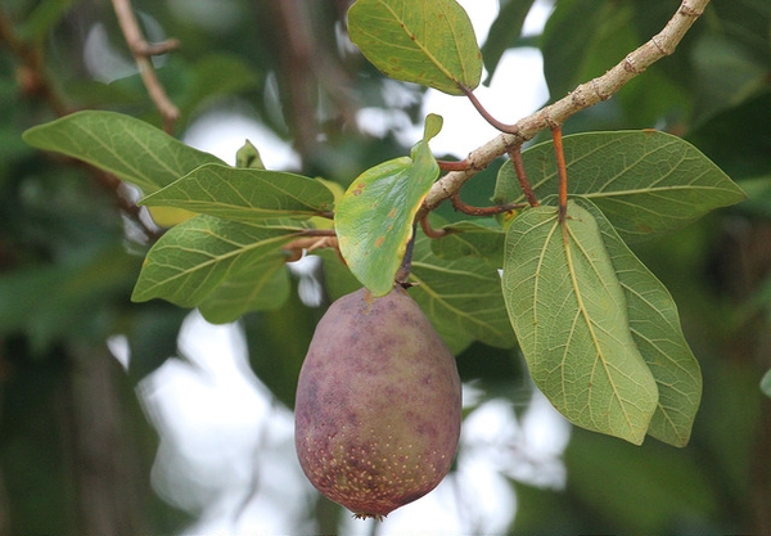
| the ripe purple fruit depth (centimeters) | 44.3 |
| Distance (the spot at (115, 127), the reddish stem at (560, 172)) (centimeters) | 15.8 |
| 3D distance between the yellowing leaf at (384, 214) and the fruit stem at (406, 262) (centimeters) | 4.9 |
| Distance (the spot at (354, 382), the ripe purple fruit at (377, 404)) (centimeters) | 1.0 |
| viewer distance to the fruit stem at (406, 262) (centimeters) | 48.9 |
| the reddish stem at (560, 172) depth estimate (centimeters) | 45.8 |
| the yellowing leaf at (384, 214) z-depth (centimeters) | 44.2 |
